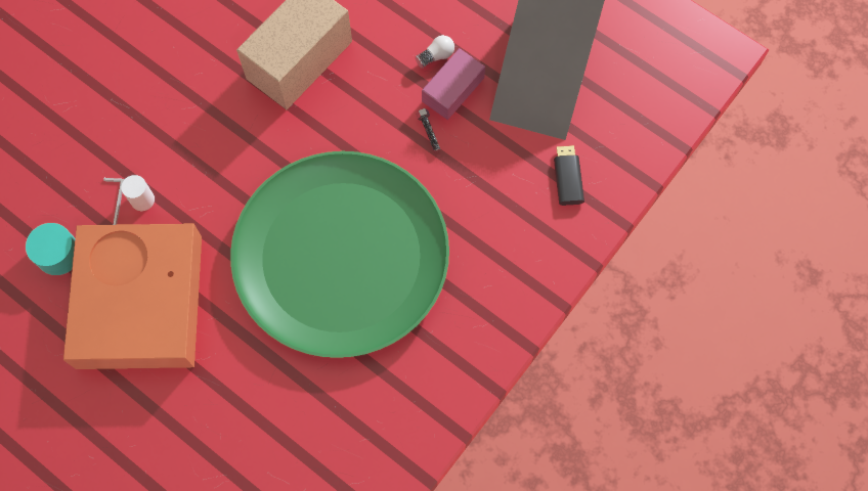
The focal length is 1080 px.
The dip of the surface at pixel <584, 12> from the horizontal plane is 46°.
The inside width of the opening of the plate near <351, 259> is 164 mm.
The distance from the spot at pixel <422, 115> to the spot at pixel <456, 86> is 36 mm.
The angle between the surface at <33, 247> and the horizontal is 0°.
